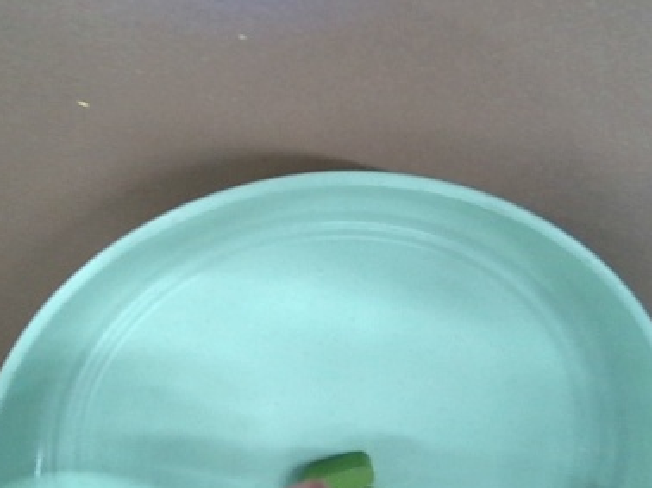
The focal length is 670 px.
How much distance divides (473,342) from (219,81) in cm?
10.0

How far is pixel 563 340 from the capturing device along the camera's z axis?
0.186 m

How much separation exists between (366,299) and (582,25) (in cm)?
9.0

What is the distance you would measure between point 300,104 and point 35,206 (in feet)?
0.248

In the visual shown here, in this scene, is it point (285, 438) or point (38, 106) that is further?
point (285, 438)

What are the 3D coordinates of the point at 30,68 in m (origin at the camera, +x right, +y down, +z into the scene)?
(-0.074, -0.044, 0.170)

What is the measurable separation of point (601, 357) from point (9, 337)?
16.8cm

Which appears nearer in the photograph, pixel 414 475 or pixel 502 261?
pixel 502 261

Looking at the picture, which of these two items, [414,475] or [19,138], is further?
[414,475]

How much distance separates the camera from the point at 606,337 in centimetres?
18.0

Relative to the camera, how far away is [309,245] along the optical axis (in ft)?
0.577

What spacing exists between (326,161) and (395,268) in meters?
0.034

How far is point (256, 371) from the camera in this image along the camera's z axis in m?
0.190

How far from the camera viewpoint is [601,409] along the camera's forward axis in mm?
192

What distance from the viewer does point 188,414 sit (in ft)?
0.631

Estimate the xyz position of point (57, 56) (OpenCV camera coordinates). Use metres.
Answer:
(-0.067, -0.046, 0.170)

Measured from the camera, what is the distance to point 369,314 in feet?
0.612

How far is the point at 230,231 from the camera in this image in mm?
166

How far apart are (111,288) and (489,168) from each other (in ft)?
0.341

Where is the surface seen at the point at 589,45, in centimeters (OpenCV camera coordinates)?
(6.8, -5.1, 17.7)

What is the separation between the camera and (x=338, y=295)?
184mm
